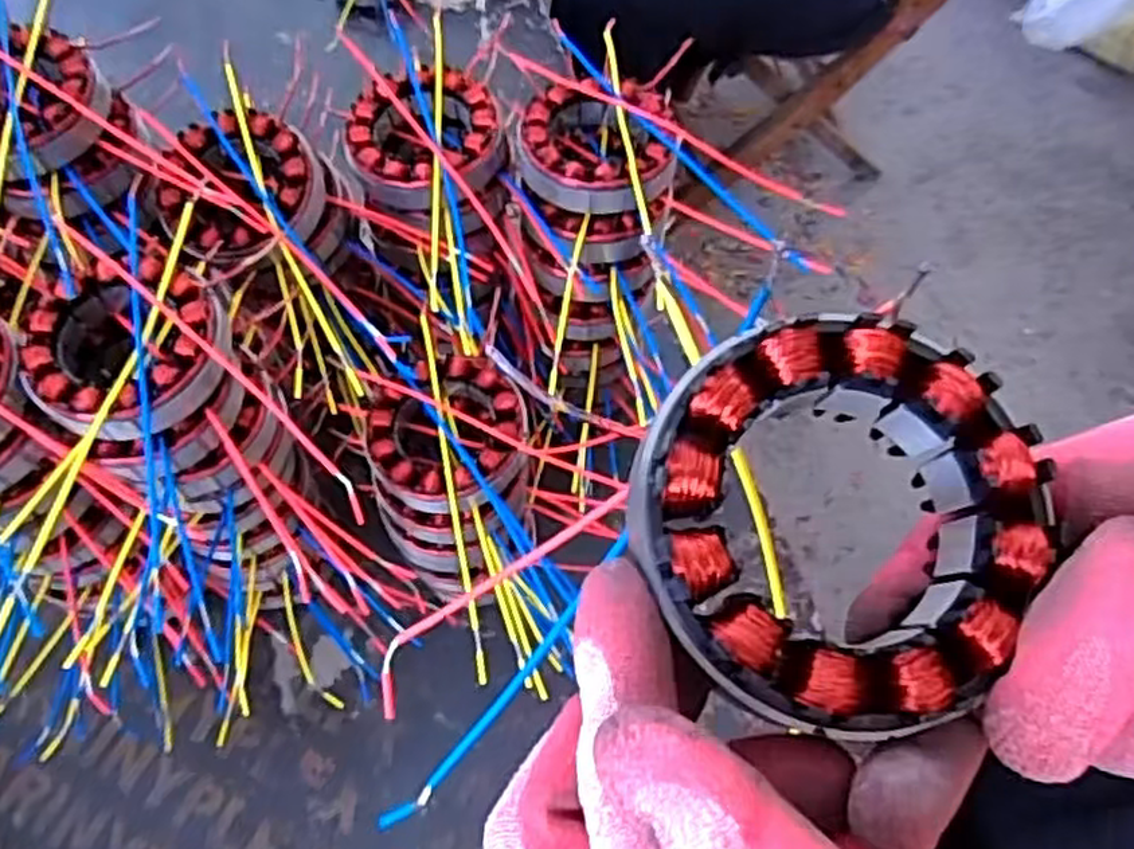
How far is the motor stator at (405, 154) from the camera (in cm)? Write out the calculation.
Edges: (342, 138), (505, 138)
Real span ≈ 9.3 cm
Span in pixels = 505 - 342 = 163 px
Focal length ≈ 900 px
Depth = focal length × real span / span in pixels = 900 × 9.3 / 163 = 51.3 cm
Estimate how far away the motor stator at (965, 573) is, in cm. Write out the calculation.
Edges: (625, 521), (1056, 521)
Real span ≈ 9.0 cm
Span in pixels = 1056 - 625 = 431 px
Depth = focal length × real span / span in pixels = 900 × 9.0 / 431 = 18.8 cm
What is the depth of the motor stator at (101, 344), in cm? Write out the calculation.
Edges: (20, 350), (230, 350)
Real span ≈ 9.6 cm
Span in pixels = 230 - 20 = 210 px
Depth = focal length × real span / span in pixels = 900 × 9.6 / 210 = 41.1 cm
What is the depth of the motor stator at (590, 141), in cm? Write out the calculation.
Edges: (516, 159), (676, 160)
Real span ≈ 8.8 cm
Span in pixels = √((676 - 516)² + (160 - 159)²) = 160 px
Depth = focal length × real span / span in pixels = 900 × 8.8 / 160 = 49.5 cm
